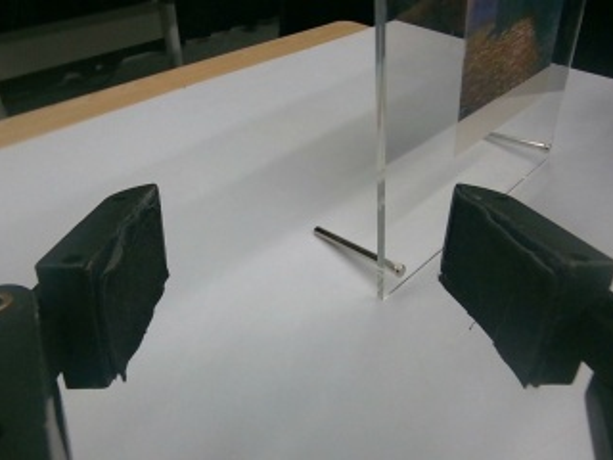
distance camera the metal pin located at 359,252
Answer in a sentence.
The camera is 10.8 inches from the metal pin located at 359,252.
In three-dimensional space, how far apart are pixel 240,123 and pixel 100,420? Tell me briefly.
Looks like 11.4 inches.
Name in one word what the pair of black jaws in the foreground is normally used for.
Gripping
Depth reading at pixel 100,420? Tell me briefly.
Maybe 7.2 inches.
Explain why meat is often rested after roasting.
Resting lets the juices settle back through the meat so less runs out when it is cut.
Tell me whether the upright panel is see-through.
Yes, it is transparent.
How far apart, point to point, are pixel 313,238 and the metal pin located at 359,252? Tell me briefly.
approx 1.3 inches
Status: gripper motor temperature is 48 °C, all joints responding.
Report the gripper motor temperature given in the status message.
The gripper motor temperature is 48 °C.
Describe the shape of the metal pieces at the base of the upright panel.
Thin, straight rods
